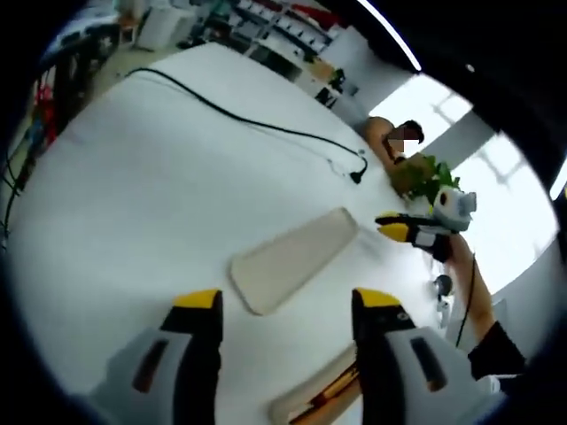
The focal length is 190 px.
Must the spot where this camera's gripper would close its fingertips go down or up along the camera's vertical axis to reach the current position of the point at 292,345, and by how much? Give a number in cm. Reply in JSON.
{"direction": "down", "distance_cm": 7.0}

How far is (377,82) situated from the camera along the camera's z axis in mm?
3360

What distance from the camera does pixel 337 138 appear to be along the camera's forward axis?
0.580m

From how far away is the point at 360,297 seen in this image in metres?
0.098

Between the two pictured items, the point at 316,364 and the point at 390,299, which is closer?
the point at 390,299

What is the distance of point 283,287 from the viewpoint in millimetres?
164

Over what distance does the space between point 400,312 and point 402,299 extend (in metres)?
0.334

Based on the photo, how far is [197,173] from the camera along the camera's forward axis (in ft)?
0.548

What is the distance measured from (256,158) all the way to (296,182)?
6.8cm

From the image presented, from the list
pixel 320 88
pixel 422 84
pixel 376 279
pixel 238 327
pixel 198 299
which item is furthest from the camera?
pixel 422 84

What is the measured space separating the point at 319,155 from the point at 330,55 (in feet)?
15.413

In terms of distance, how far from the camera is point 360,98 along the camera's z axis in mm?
3743

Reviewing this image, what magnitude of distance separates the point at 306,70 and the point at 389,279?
104.44 inches

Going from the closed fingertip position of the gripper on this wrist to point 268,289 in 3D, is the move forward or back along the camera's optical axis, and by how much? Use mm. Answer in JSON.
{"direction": "forward", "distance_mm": 29}

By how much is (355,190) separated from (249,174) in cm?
28.6

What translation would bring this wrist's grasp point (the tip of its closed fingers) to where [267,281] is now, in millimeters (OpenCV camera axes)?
(-17, 12, 33)

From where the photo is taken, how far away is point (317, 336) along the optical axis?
0.505 ft

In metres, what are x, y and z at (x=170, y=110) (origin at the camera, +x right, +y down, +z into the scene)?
(-0.155, -0.132, 0.181)

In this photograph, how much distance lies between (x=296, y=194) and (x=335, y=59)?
4.904 meters

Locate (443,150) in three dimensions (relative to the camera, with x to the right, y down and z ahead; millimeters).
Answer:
(2374, -930, 1994)

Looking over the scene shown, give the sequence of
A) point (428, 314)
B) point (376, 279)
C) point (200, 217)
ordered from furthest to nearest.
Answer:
point (428, 314) > point (376, 279) > point (200, 217)

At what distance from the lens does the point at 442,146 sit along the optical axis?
2013 millimetres

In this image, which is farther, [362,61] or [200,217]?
[362,61]

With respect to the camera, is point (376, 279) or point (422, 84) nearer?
point (376, 279)

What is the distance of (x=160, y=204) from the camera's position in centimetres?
12.8

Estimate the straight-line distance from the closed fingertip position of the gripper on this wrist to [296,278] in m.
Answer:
0.059

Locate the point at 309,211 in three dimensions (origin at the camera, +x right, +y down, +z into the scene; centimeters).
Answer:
(2.9, 0.1, 25.3)
